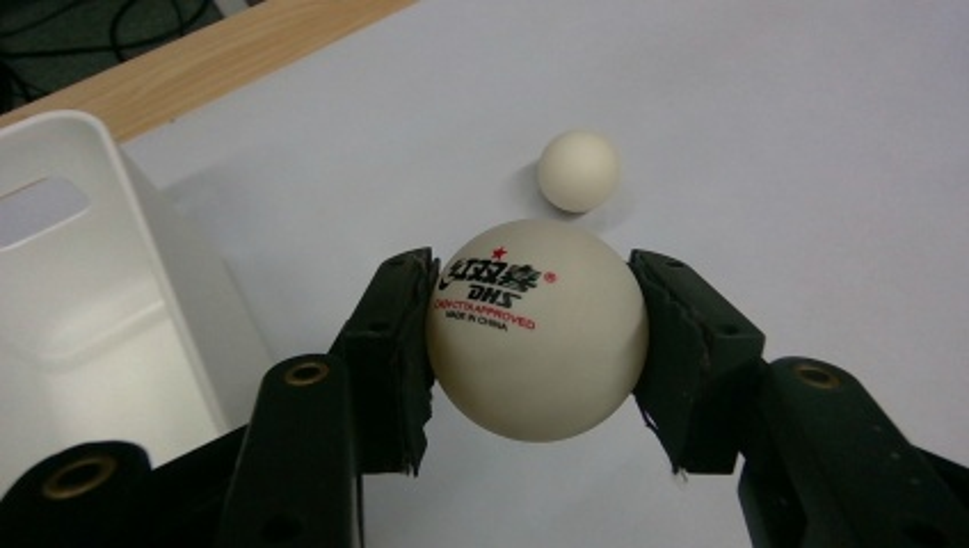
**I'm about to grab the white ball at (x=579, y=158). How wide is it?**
3.8 centimetres

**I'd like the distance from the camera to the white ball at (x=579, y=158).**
23.0 centimetres

